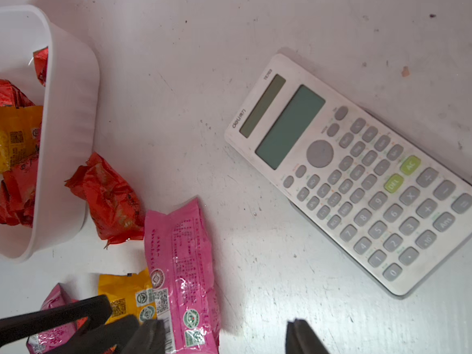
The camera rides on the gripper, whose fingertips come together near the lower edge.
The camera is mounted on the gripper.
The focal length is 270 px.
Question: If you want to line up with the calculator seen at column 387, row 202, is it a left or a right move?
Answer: Right

